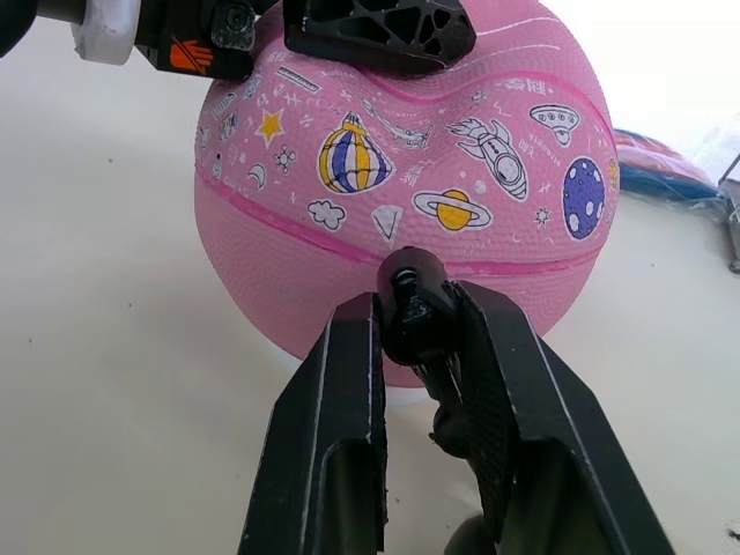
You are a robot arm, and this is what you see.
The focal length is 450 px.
Query: Between pixel (287, 308) and the black fitting @ (412, 303), which is at greater depth?
Result: Pixel (287, 308)
Query: distance camera pixel (501, 297)
Result: Approximately 8.7 centimeters
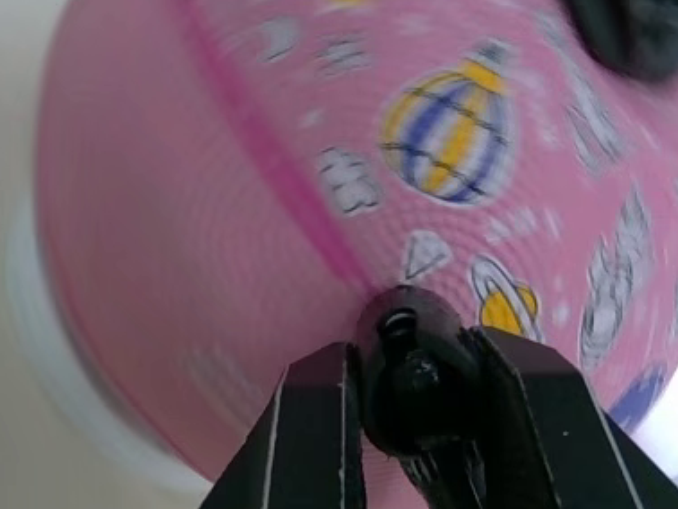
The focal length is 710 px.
Query: Between the black fitting @ (409, 371) and pixel (469, 167), which is at greater depth?
Result: Pixel (469, 167)
Query: distance camera pixel (535, 92)
Result: Approximately 12.5 centimeters
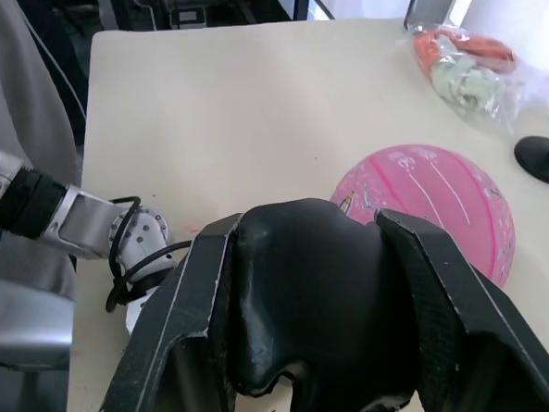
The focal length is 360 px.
Query: Between pixel (245, 355) and pixel (462, 97), which is at greater depth?
Result: Pixel (462, 97)
Query: distance camera the black T-handle @ (314, 305)
Result: Approximately 6.9 centimeters
